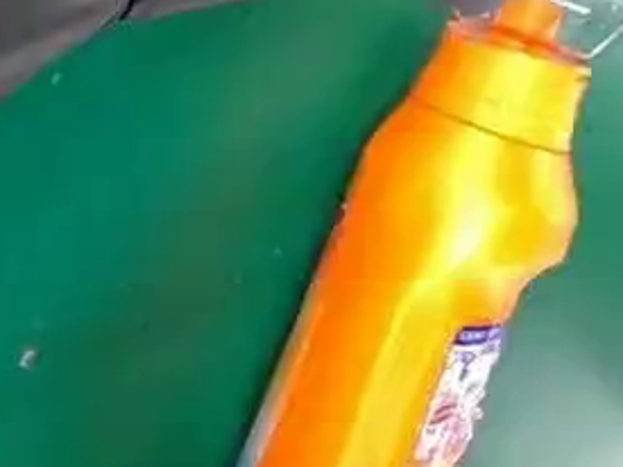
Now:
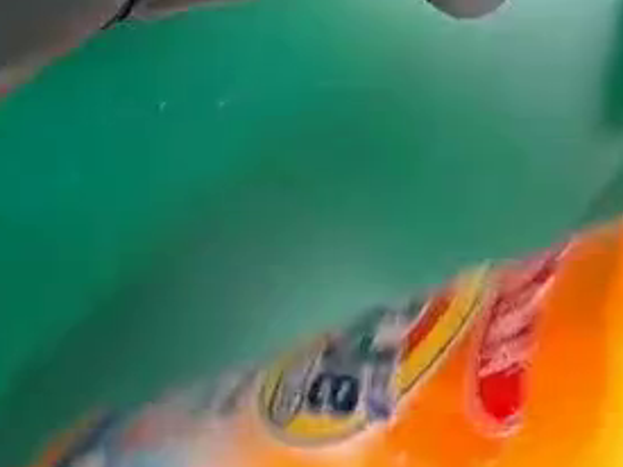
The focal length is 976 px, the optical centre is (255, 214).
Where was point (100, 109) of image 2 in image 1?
[317, 179]
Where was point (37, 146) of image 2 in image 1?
[247, 216]
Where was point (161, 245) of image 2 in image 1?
hidden
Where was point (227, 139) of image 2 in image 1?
hidden
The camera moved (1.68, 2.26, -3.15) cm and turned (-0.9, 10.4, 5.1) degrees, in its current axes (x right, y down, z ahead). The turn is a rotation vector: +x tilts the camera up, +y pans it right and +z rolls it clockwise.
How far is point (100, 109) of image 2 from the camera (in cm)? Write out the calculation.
Match in image 1: (317, 179)
Lens distortion: small
With the camera's turn undone = (317, 179) rotated by (0.9, -10.4, -5.1) degrees = (135, 166)
Shift in y = 166 - 109 = 57 px
Pixels from centre = 166 - 214 = -48 px
Depth = (focal length * move down - pixels from centre * move ahead) / shift = (976 * 2.26 - (-48) * (-3.15)) / 57 = (2205.76 - 151.2) / 57 = 2054.56 / 57 = 36.0 cm
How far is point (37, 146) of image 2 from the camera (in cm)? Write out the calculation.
Match in image 1: (247, 216)
Lens distortion: small
With the camera's turn undone = (247, 216) rotated by (0.9, -10.4, -5.1) degrees = (67, 209)
Shift in y = 209 - 146 = 63 px
Pixels from centre = 209 - 214 = -5 px
Depth = (focal length * move down - pixels from centre * move ahead) / shift = (976 * 2.26 - (-5) * (-3.15)) / 63 = (2205.76 - 15.75) / 63 = 2190.01 / 63 = 34.8 cm
